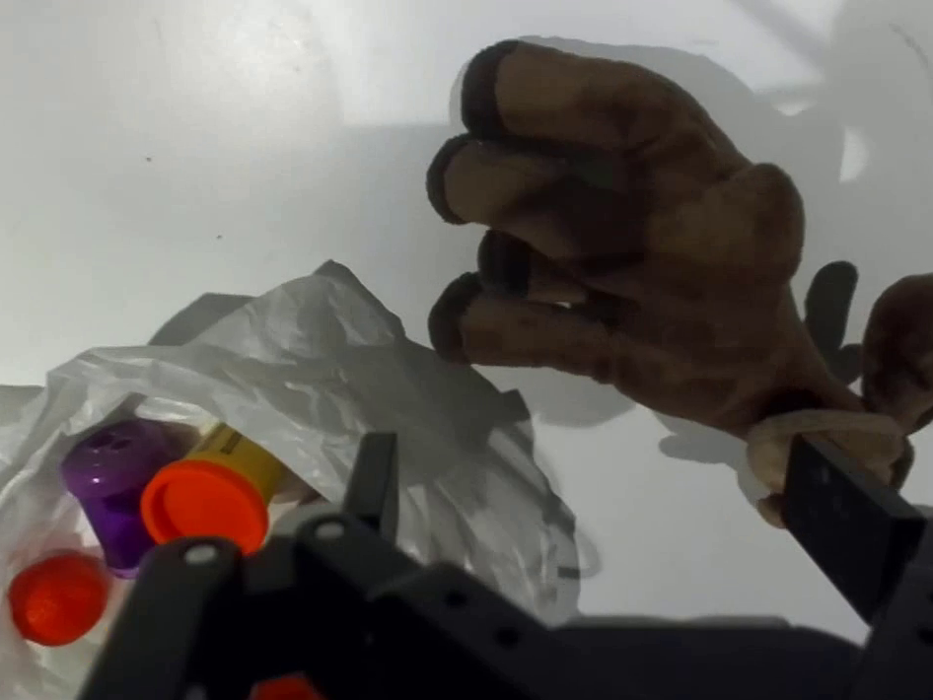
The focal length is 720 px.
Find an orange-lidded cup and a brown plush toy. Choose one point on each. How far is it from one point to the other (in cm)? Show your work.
Orange-lidded cup: pixel (206, 494), depth ~ 29.1 cm
Brown plush toy: pixel (627, 292), depth ~ 21.4 cm
Gap across the image ~ 16.8 cm
Depth gap = 29.1 - 21.4 = 7.7 cm
Distance = sqrt(gap across the image**2 + depth gap**2) = sqrt(16.8**2 + 7.7**2) = 18.5 cm
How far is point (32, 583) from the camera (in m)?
0.354
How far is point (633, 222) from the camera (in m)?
0.200
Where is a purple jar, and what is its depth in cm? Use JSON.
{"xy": [110, 464], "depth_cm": 30.6}
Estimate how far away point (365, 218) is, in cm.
28.7
